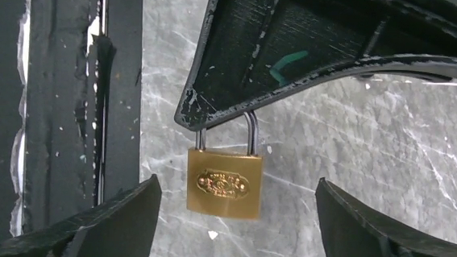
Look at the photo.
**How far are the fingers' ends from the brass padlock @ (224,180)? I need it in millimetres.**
Roughly 7 mm.

